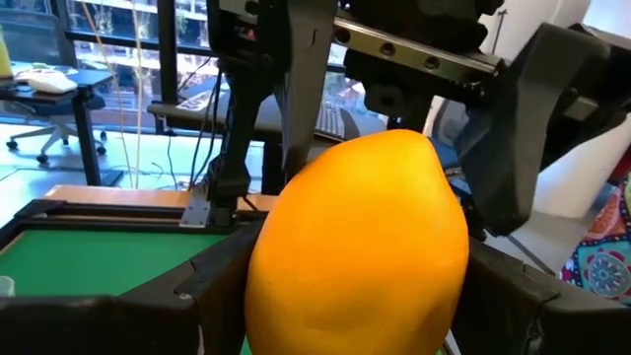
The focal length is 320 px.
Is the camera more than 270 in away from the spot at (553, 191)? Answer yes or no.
no

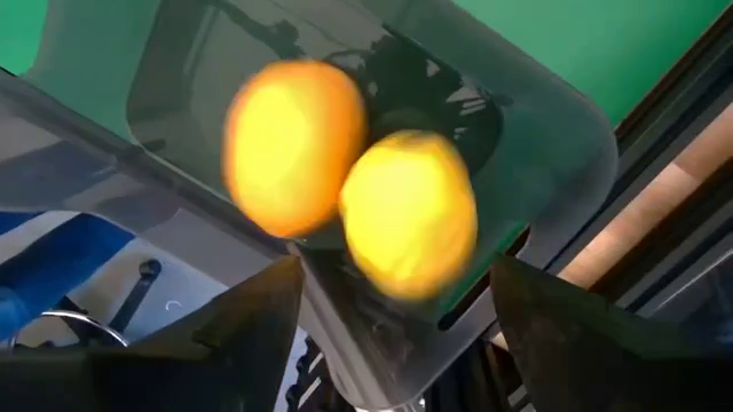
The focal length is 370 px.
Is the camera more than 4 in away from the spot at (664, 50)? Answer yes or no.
yes

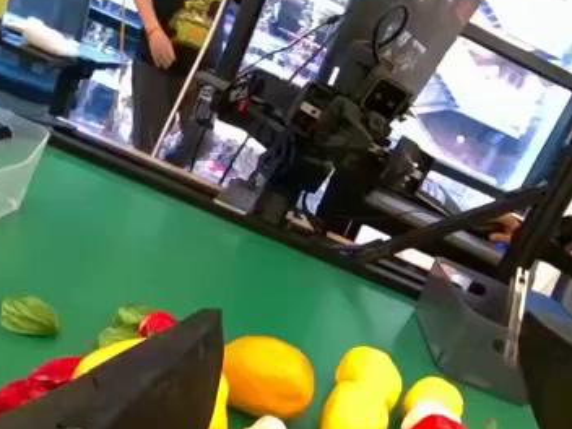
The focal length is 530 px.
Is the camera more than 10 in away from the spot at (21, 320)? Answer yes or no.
yes

